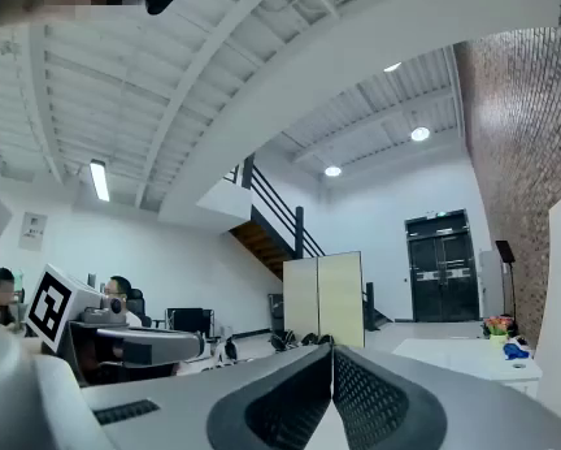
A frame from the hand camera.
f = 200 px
Query: How far does point (468, 190) lie from the point of view of this shot?
Result: roughly 403 centimeters
Query: Depth of point (331, 190) from the viewer?
Result: roughly 787 centimeters
Query: Between point (477, 317) and point (321, 139), what's closest to the camera?
Result: point (477, 317)
Query: What's the depth to point (386, 317)?
Result: roughly 501 centimeters
Query: Check whether the distance from the camera to point (318, 73) exceeds 260 centimeters. Answer yes or no.
Result: no
Query: Give an estimate of the distance between point (487, 321) and point (321, 139).
Result: roughly 660 centimeters
